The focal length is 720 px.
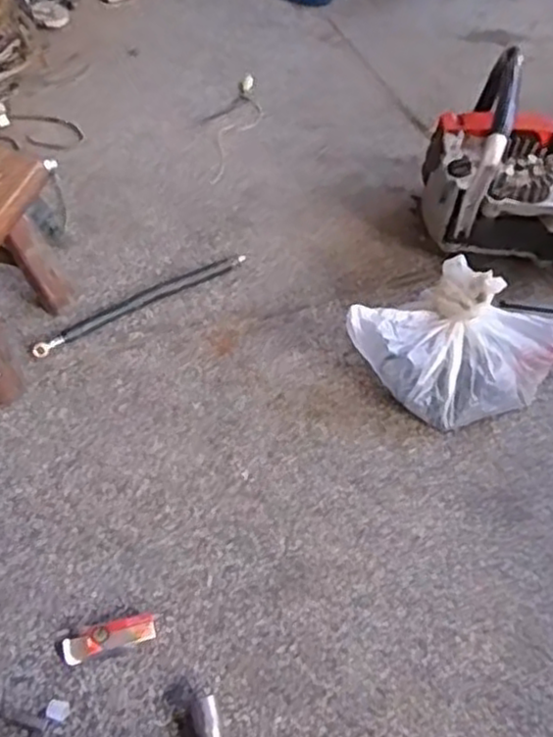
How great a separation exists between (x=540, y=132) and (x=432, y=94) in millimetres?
360

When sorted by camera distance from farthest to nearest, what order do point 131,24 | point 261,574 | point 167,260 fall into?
point 131,24
point 167,260
point 261,574

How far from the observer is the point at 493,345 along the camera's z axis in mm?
848

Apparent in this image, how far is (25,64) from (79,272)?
483 millimetres

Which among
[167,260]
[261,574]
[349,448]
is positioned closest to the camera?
[261,574]

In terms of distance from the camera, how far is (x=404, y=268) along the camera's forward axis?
3.346ft

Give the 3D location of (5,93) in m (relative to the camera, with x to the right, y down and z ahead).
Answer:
(-0.440, -0.443, 1.216)

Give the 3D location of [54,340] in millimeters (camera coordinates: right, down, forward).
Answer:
(-276, -33, 901)

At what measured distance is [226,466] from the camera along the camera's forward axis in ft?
2.675

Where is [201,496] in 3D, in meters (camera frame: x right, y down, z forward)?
(-0.083, 0.143, 0.790)

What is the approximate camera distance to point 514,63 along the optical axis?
36.42 inches

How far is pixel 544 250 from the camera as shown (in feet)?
3.292

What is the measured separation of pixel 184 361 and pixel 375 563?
13.67 inches

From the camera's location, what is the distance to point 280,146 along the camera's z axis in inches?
46.59

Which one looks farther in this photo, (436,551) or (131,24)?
(131,24)

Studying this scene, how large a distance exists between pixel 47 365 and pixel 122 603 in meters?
0.324

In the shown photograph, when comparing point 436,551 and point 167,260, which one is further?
point 167,260

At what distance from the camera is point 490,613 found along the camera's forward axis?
0.716 m

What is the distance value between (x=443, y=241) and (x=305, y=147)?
0.324 m

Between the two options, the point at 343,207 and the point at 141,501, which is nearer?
the point at 141,501

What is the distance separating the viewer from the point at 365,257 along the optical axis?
1037 millimetres

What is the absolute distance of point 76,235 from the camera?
1.041 meters

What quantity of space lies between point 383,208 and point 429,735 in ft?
2.438
